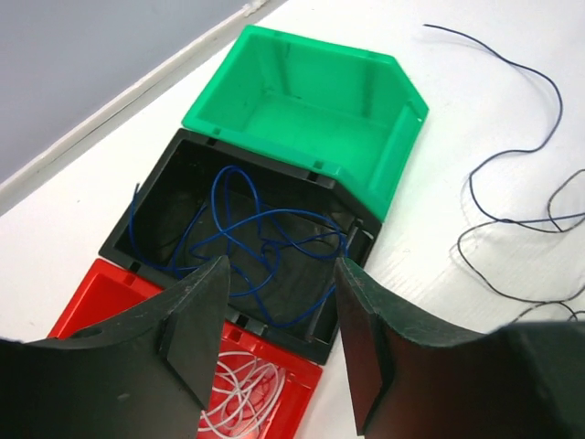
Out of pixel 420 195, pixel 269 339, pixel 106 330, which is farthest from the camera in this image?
pixel 420 195

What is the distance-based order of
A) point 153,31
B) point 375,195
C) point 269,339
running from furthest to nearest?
point 153,31
point 375,195
point 269,339

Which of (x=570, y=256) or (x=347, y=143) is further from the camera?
(x=347, y=143)

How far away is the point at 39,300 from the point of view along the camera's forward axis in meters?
0.341

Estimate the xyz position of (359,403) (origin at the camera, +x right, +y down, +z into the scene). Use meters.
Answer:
(0.017, 0.047, 0.093)

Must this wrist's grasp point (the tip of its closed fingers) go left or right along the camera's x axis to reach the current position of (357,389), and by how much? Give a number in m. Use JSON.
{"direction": "right", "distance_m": 0.023}

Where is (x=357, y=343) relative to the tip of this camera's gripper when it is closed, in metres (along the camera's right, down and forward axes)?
(0.022, 0.015, -0.055)

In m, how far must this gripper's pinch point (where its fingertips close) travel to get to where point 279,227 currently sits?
0.180

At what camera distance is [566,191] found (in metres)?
0.307

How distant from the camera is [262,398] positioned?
0.251m

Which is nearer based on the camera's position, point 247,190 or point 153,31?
point 247,190

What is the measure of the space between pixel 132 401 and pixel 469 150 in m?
0.349

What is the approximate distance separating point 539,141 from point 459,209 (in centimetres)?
10.5

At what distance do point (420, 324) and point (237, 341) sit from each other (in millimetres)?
169

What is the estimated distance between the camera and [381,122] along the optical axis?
353 millimetres

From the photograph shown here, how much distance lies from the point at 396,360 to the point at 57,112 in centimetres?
46.5

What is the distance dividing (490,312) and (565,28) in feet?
1.035

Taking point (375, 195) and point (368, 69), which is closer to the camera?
point (375, 195)

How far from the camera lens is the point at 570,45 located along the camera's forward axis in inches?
14.25

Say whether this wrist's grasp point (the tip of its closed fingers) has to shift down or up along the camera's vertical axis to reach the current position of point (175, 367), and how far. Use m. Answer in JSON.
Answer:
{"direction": "down", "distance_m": 0.017}

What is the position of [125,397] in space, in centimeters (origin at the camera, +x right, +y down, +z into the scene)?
(-2.9, 2.9, 6.0)

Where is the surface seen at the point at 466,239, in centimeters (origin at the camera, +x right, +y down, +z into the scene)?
(14.7, 1.2, 30.4)

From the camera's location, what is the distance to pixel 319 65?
0.324 meters

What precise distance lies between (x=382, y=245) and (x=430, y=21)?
27.4 centimetres

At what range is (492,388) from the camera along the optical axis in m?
0.037

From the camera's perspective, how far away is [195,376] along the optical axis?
0.099m

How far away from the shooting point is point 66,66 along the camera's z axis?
0.371 m
